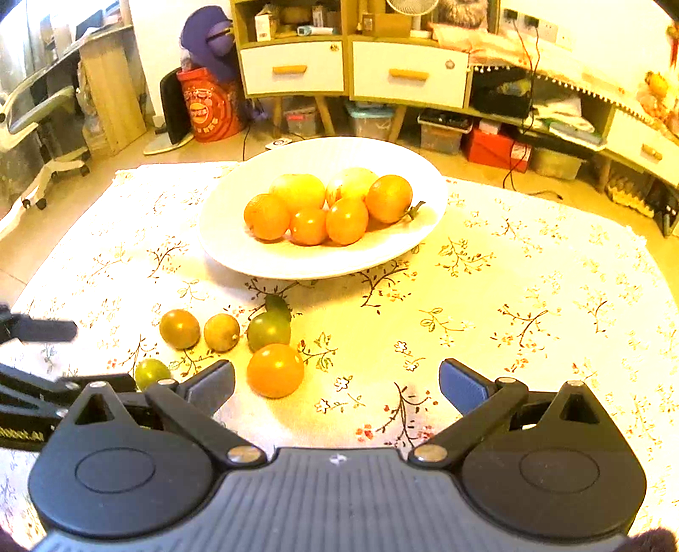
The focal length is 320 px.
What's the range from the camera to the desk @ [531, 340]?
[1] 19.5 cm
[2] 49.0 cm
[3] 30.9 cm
[1] 19.5 cm

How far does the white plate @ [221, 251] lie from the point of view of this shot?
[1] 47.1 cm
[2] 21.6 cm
[2] 21.6 cm

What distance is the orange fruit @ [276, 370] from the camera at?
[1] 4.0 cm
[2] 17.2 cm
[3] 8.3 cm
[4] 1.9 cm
[2] 17.2 cm

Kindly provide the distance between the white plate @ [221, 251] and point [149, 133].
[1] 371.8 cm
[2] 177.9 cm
[2] 177.9 cm

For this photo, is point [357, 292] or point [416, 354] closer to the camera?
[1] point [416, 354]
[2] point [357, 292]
[1] point [416, 354]

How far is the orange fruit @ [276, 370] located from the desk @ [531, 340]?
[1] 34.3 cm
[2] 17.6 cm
[2] 17.6 cm

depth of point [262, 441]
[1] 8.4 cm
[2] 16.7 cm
[2] 16.7 cm

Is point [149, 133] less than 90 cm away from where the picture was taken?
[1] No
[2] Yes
[1] No

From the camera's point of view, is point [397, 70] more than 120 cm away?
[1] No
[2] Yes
[1] No

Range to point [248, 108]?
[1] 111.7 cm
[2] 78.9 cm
[1] 111.7 cm

